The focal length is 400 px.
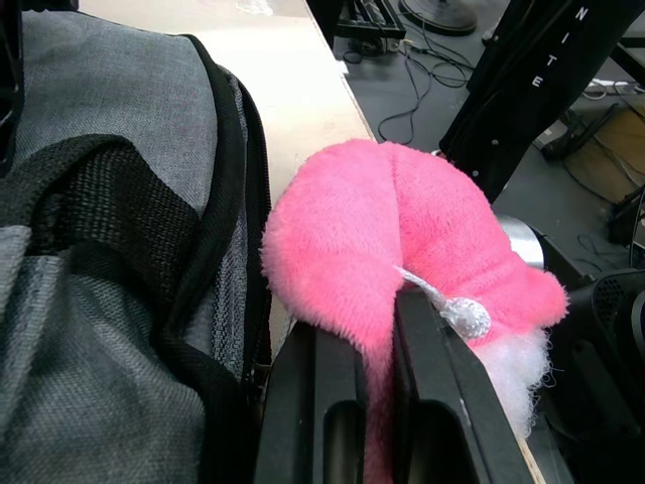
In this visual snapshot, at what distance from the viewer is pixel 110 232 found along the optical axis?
3.05 inches

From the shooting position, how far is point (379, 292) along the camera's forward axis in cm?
7.2

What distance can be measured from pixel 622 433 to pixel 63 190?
0.960 ft

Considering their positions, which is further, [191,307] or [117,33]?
[117,33]

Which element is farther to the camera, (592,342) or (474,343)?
(592,342)

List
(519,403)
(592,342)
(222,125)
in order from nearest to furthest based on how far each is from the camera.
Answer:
(519,403) < (222,125) < (592,342)

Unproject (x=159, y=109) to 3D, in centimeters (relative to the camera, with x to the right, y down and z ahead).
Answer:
(-5.6, -4.5, 13.5)

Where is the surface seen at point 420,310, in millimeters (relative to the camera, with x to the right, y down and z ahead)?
(18, 13, 74)

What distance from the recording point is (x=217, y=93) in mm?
147

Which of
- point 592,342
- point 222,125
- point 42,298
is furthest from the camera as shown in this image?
point 592,342

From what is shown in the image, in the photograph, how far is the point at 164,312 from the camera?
0.08m

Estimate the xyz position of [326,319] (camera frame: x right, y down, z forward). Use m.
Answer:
(0.000, 0.014, 0.069)

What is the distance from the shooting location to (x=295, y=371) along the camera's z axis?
0.209ft

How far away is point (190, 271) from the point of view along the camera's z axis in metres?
0.10

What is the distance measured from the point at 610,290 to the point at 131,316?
10.26 inches

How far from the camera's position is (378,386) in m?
0.07

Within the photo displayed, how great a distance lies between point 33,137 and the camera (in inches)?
4.65

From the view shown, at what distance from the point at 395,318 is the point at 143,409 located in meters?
0.05

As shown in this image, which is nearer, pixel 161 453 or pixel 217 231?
pixel 161 453

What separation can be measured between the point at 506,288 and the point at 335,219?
48mm

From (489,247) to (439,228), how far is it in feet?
0.04

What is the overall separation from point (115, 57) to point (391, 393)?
0.509ft

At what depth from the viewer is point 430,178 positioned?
4.14 inches
